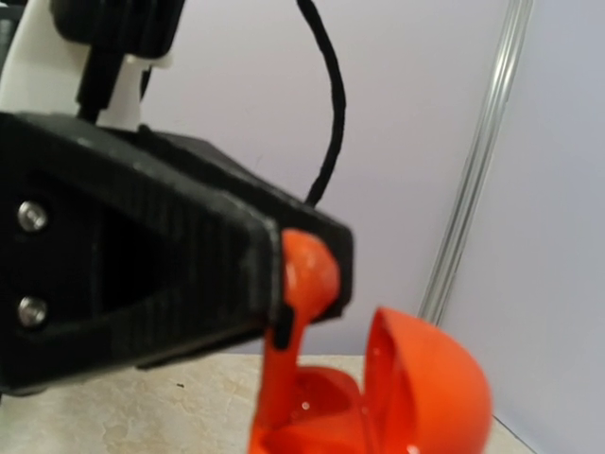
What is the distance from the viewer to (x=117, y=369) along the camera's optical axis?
86mm

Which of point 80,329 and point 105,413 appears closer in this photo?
point 80,329

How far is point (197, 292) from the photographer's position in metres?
0.071

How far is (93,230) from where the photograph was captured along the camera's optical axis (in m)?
0.102

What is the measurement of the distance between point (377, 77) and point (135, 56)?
670 millimetres

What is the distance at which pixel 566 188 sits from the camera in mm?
702

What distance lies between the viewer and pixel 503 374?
764mm

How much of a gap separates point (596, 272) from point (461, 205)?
0.297m

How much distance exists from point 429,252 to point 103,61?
33.12 inches

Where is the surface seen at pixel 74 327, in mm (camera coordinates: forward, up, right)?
(89, -20, -44)

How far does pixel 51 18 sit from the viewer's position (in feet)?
0.415

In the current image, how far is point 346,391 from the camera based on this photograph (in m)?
0.085

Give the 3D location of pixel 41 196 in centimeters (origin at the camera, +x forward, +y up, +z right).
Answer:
(9.5, 0.7, -5.5)

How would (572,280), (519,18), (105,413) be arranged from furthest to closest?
(519,18), (572,280), (105,413)

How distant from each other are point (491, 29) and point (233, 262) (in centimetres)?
90.2

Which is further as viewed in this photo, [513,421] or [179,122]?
[513,421]

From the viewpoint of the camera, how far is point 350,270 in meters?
0.082

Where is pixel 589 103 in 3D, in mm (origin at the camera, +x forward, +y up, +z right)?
(676, 194, 458)

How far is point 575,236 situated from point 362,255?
355 mm

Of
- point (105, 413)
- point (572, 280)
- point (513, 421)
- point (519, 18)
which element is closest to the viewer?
point (105, 413)

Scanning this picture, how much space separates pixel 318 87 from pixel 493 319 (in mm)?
496

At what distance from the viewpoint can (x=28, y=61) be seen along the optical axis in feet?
0.423

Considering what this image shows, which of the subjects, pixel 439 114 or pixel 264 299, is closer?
pixel 264 299
